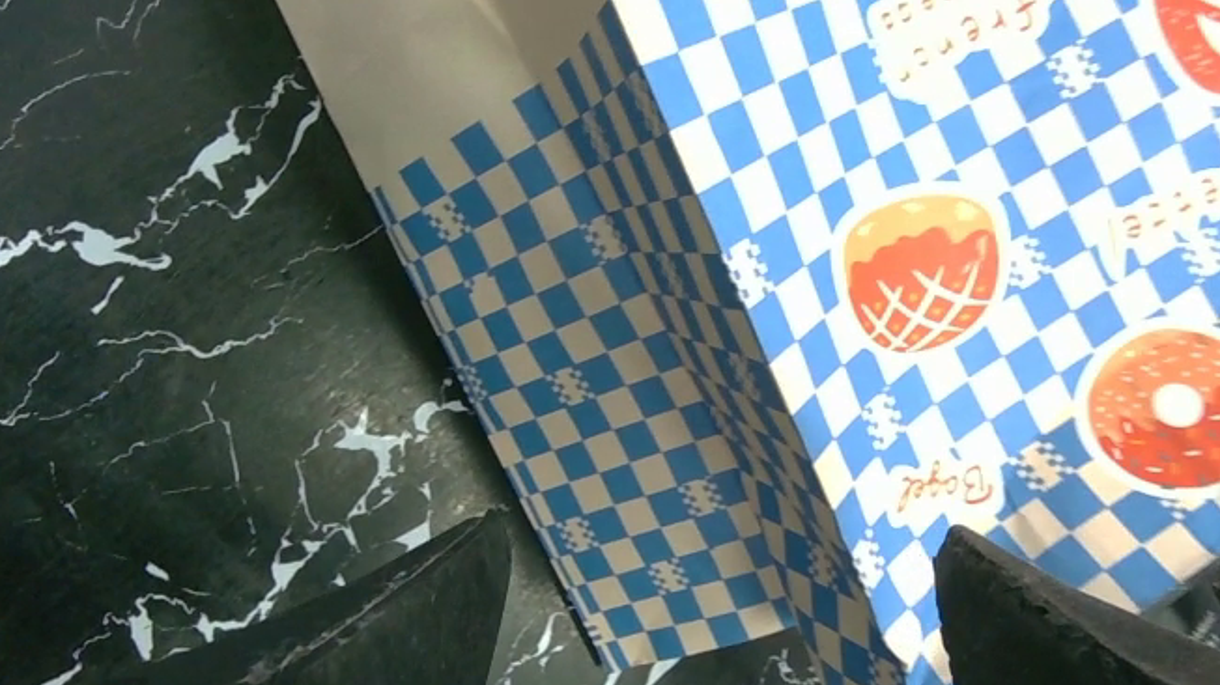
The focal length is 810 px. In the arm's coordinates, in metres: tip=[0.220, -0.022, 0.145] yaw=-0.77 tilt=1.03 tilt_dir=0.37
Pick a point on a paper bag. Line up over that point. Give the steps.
Paper bag: at (892, 264)
Going straight down, the gripper lands at: (484, 509)
Offset right in the picture ≈ 0.049 m
Offset up in the picture ≈ 0.060 m
Picture right, in the arm's axes = (cos(yaw), sin(yaw)) = (cos(-0.77), sin(-0.77)) = (0.718, -0.696)
Picture up, in the arm's axes = (-sin(yaw), cos(yaw)) = (0.696, 0.718)
Move = offset right × picture right + offset up × picture up = 0.049 × (0.718, -0.696) + 0.060 × (0.696, 0.718) = (0.077, 0.009) m
Goal = tip + move = (0.220, -0.022) + (0.077, 0.009) = (0.297, -0.013) m
Distance to move = √(0.077² + 0.009²) = 0.078 m
Already lined up (within 0.02 m)? 0.078 ≥ 0.02, so no
